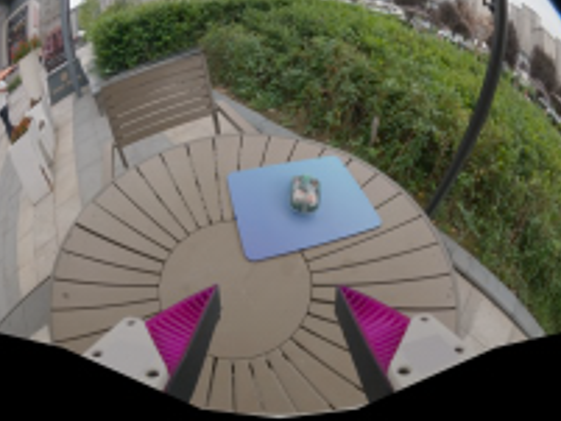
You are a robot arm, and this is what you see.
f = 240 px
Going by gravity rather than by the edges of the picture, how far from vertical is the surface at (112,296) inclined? 90°
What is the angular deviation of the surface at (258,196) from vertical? 89°
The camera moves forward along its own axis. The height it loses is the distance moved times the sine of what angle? 51°
